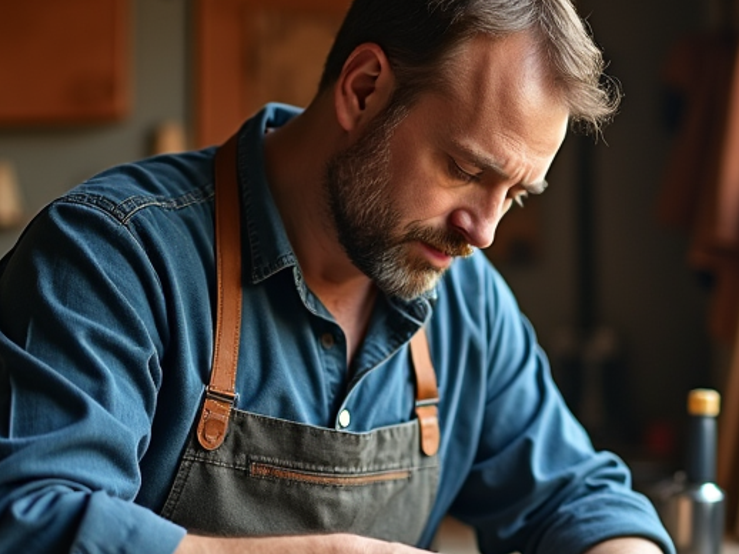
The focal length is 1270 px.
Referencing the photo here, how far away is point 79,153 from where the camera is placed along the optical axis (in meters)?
4.25

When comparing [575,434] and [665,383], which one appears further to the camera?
[665,383]

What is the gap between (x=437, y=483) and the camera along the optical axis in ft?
6.24

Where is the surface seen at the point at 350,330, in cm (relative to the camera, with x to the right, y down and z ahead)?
(-3, 8, 182)

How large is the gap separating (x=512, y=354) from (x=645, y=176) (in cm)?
223

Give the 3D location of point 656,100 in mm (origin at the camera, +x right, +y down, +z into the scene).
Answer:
(934, -572, 4134)

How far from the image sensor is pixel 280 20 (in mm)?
4145

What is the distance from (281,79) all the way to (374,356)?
246 cm

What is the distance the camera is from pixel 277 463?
1686 millimetres

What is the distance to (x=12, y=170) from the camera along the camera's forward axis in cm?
424

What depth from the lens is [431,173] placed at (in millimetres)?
1693

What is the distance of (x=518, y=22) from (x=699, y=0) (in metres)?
2.60

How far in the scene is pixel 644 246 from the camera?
4.10 meters

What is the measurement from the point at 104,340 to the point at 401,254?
0.43 meters

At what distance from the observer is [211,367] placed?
1661mm

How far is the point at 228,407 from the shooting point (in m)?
1.66

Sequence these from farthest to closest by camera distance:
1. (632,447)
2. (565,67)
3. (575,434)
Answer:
1. (632,447)
2. (575,434)
3. (565,67)

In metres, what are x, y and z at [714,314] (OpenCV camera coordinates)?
(0.85, 0.09, 3.09)

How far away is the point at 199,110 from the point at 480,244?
256 cm

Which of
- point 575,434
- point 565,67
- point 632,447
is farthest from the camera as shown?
point 632,447

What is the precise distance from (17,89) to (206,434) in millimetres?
2817

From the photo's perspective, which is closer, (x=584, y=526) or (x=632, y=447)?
(x=584, y=526)
